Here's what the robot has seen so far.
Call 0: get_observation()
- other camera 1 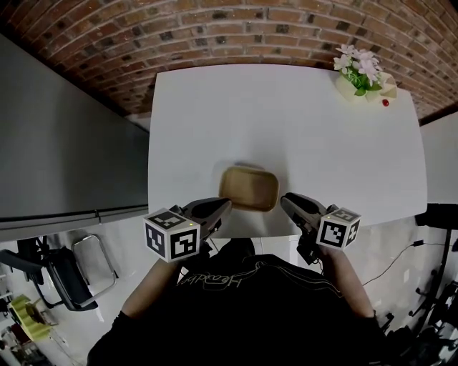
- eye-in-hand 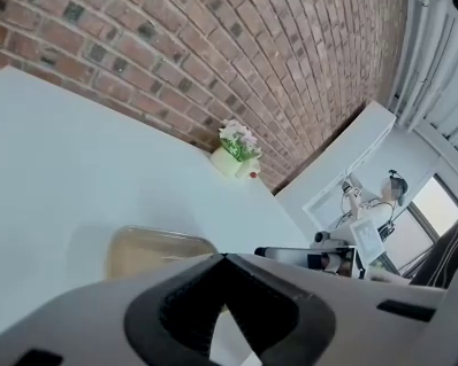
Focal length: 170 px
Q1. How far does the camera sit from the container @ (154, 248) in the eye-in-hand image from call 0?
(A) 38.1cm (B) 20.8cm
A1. (B) 20.8cm

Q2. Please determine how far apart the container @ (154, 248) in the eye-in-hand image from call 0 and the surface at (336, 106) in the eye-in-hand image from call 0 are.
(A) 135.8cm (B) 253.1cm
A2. (A) 135.8cm

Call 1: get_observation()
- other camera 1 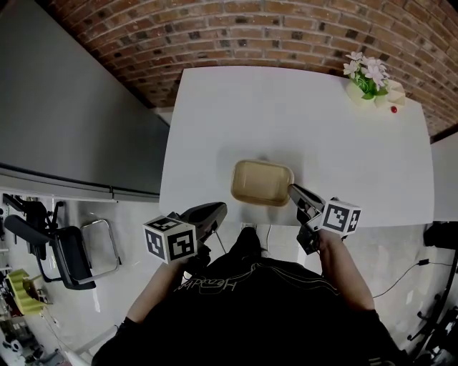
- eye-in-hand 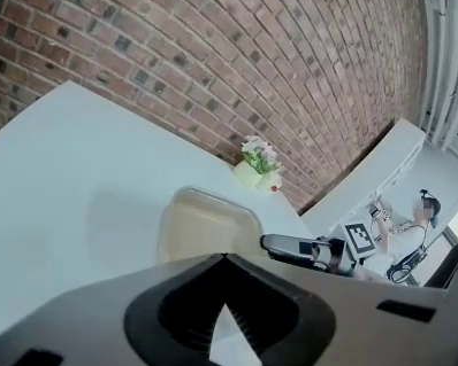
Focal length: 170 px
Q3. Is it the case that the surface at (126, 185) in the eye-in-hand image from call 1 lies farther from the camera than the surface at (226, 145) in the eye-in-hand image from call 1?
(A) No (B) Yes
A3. (A) No

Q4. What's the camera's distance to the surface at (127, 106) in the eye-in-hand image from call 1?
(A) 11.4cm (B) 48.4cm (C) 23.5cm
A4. (B) 48.4cm

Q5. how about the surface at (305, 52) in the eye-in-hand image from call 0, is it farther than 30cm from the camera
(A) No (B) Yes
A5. (B) Yes

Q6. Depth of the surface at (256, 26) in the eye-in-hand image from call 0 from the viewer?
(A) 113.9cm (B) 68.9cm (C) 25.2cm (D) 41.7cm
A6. (D) 41.7cm

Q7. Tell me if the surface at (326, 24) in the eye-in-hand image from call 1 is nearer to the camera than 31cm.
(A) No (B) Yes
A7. (A) No

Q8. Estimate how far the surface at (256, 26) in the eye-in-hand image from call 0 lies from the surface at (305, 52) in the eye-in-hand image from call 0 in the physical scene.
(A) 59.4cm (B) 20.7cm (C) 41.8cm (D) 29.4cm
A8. (D) 29.4cm

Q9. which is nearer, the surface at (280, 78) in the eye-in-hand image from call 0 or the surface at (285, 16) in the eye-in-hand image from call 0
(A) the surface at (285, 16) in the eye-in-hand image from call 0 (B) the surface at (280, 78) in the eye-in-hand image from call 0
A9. (A) the surface at (285, 16) in the eye-in-hand image from call 0

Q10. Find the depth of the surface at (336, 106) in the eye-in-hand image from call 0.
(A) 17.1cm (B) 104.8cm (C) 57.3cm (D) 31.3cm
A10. (B) 104.8cm

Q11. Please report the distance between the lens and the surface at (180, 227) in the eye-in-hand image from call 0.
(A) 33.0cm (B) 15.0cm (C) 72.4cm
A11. (A) 33.0cm

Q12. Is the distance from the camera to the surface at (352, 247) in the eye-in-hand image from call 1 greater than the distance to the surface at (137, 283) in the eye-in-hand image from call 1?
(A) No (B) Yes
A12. (B) Yes

